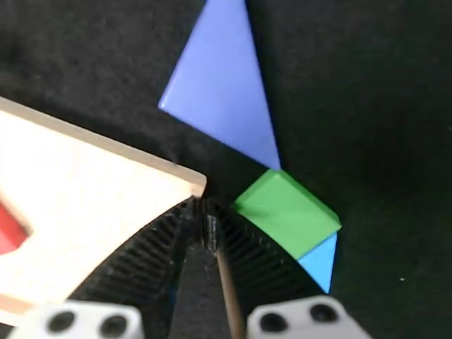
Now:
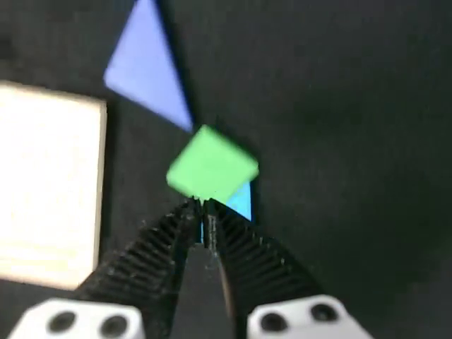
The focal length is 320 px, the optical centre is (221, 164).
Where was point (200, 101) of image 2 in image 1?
[289, 141]
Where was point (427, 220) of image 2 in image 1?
out of view
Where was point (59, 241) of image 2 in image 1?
hidden
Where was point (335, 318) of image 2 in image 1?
on the gripper
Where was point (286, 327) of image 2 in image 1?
on the gripper
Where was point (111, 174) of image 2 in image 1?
hidden
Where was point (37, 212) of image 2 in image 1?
[73, 268]
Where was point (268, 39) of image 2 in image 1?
[401, 55]
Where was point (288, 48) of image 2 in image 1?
[428, 68]
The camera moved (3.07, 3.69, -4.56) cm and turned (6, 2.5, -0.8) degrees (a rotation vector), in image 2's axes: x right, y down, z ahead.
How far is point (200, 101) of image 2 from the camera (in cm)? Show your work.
In image 1: (289, 141)
Lens distortion: small
With the camera's turn undone = (289, 141) rotated by (-6, -2.5, 0.8) degrees = (274, 175)
Parallax in x = 274 - 200 = 74 px
Pixels from centre = 274 - 221 = 53 px
Depth = (focal length × move right - pixels from centre × move ahead) / parallax = (320 × 3.07 - 53 × (-4.56)) / 74 = (982.4 - (-241.68)) / 74 = 1224.08 / 74 = 16.5 cm
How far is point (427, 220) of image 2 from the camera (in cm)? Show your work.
In image 1: out of view, so can't triangulate
Depth ≈ 19.4 cm
